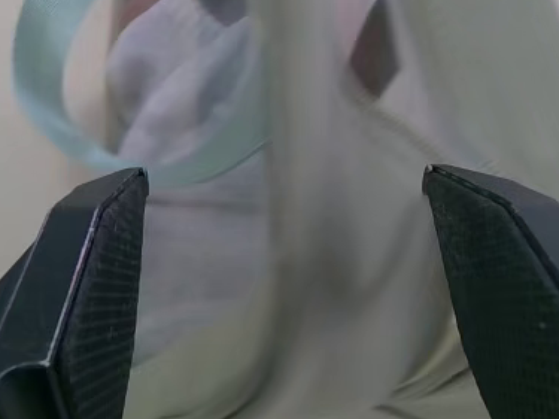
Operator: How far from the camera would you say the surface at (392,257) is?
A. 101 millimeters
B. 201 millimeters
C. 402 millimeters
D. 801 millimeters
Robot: A. 101 millimeters
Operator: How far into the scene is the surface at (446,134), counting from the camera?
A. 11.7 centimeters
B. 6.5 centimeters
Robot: A. 11.7 centimeters
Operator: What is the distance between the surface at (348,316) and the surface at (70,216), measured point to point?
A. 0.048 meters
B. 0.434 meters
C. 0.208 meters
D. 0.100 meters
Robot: A. 0.048 meters
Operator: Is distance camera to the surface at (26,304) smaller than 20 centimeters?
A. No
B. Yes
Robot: B. Yes
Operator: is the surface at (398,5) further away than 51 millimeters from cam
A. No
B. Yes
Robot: B. Yes
